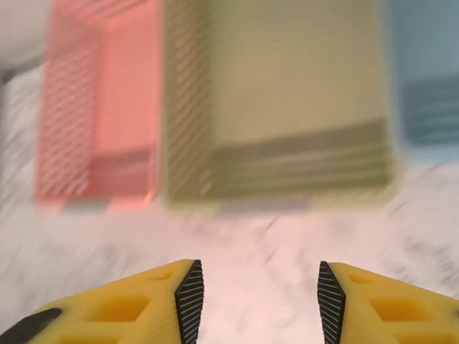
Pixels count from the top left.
1. Looking down from my wrist, is the pink basket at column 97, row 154 off to my left? Answer yes or no.
Yes.
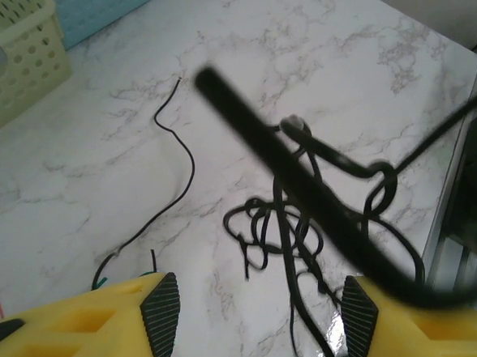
2. Looking down from my wrist, is the blue basket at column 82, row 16 off to my left? Answer yes or no.
Yes.
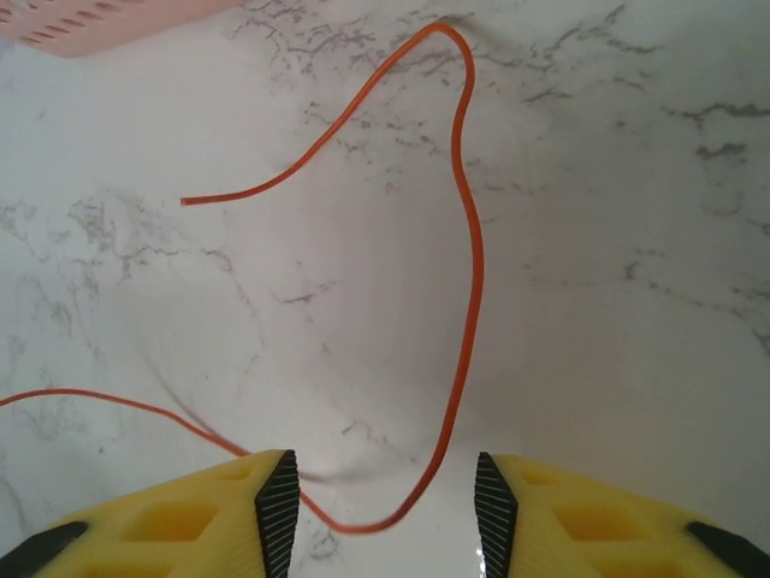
3. Looking down from my wrist, is the pink basket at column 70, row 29 off to my left? Answer yes or no.
Yes.
